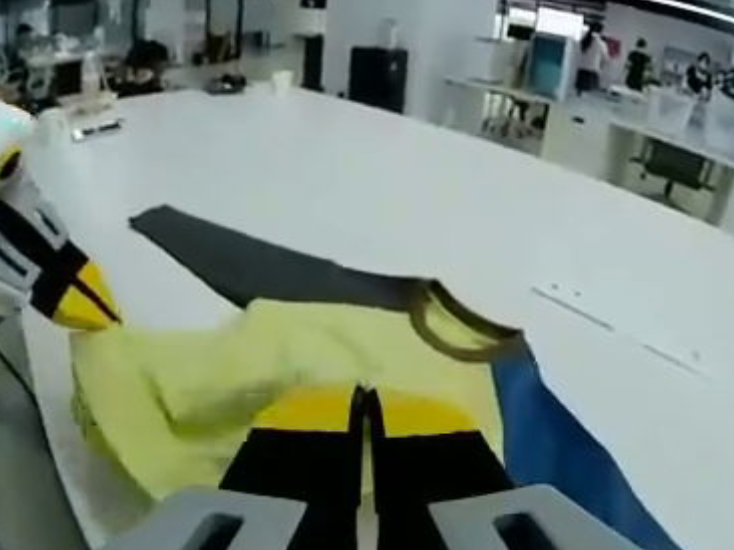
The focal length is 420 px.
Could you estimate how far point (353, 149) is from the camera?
38.92 inches

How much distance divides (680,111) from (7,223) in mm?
2543

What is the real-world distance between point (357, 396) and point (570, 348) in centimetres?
42.2

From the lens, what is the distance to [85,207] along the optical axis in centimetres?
62.6

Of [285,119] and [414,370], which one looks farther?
[285,119]

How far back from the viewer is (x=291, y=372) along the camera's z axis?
38.3cm

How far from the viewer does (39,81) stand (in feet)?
11.750

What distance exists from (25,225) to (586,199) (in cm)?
96.8

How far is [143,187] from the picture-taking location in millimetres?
717

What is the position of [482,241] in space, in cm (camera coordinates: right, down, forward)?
(18.3, -5.0, 65.8)

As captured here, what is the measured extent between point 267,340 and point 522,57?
2640 mm

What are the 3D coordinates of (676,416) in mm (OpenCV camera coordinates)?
(328, 170, 352)

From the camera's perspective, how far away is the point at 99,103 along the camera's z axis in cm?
116.9

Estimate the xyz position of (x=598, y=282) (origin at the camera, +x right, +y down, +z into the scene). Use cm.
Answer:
(34.5, 2.2, 57.2)

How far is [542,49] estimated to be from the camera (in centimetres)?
208.7

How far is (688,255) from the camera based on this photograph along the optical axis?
2.129 ft

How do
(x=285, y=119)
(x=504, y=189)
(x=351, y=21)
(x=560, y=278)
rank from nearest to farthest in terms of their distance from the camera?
(x=560, y=278)
(x=504, y=189)
(x=285, y=119)
(x=351, y=21)

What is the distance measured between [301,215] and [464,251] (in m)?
0.266

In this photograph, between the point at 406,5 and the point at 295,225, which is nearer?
the point at 295,225

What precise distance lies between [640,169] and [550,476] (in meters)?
3.227

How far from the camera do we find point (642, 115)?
82.47 inches

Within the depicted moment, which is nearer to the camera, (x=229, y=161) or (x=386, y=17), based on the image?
(x=229, y=161)

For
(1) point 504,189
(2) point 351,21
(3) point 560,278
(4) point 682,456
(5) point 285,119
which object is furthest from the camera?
(2) point 351,21
